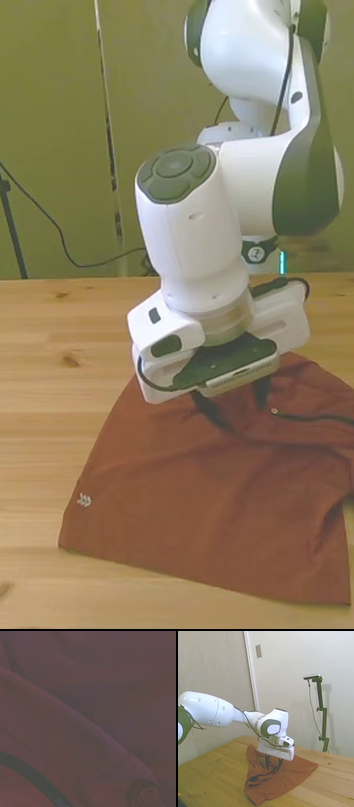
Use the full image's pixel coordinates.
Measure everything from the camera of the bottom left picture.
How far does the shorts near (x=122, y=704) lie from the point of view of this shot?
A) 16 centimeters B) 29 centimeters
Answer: A
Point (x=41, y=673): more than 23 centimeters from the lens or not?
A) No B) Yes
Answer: A
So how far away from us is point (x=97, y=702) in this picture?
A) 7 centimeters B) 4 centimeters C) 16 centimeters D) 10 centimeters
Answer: C
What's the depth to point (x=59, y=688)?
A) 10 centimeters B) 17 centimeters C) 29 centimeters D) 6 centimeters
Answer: B
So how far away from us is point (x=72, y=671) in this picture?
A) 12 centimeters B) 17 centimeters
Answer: B
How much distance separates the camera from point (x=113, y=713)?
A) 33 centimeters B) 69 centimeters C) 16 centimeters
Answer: C
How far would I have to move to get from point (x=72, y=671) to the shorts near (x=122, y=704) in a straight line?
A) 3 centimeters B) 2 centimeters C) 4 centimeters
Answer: C
